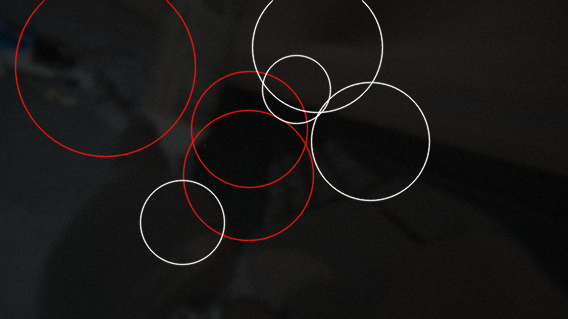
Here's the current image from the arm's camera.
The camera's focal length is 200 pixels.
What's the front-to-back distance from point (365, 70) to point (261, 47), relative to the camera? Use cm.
5.3 cm
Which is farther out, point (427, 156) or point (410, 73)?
point (427, 156)
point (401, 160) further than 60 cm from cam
no
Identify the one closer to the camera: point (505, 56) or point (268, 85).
point (505, 56)
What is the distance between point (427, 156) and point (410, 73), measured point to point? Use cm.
33.0 cm
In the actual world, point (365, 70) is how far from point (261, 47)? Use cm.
16.3 cm
